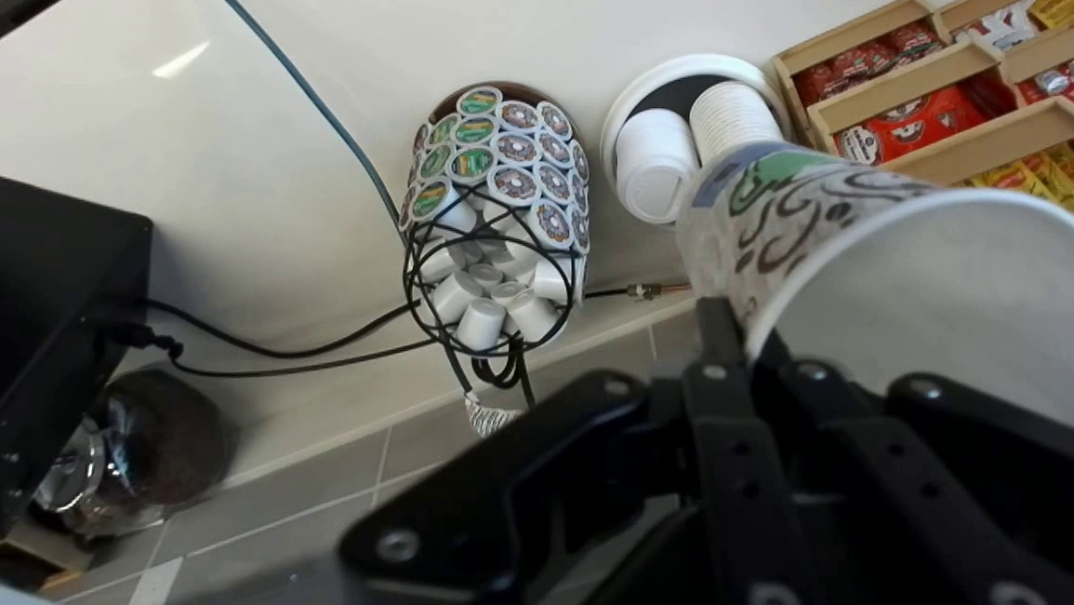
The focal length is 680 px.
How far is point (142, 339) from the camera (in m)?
0.91
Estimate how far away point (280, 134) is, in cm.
79.9
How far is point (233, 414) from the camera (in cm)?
105.8
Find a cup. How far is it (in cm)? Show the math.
Location: (460, 289)
Edges: (436, 313), (473, 279)
Size in pixels = √((473 - 436)² + (313 - 279)²) = 50 px
Actual size ≈ 4.9 cm
Depth = focal length × actual size / size in pixels = 680 × 4.9 / 50 = 66.6 cm
